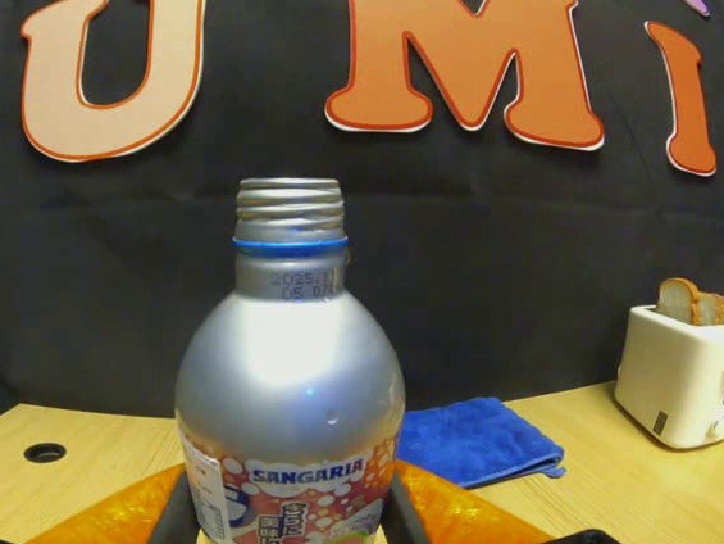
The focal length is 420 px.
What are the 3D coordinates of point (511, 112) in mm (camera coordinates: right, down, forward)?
(186, -211, 431)

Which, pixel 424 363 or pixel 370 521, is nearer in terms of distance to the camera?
pixel 370 521

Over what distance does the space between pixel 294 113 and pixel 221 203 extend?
0.14 metres

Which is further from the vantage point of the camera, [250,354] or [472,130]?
[472,130]

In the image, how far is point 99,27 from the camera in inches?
13.87

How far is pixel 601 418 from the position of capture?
467 mm

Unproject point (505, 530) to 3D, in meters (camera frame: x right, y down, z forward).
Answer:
(0.043, 0.077, 0.085)

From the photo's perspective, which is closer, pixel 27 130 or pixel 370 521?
pixel 370 521

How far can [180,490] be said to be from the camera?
0.332 feet

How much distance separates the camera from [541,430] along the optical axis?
0.45m

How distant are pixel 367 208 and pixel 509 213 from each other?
0.573 feet

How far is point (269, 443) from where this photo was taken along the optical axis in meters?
0.08

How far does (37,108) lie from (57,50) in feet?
0.32

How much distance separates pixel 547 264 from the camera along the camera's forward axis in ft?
1.62

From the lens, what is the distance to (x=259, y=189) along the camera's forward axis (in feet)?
0.30

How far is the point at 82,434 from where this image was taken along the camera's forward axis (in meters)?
0.38

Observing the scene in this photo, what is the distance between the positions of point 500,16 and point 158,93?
435mm

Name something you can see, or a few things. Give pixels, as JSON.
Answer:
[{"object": "single upright water bottle", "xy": [288, 418]}]
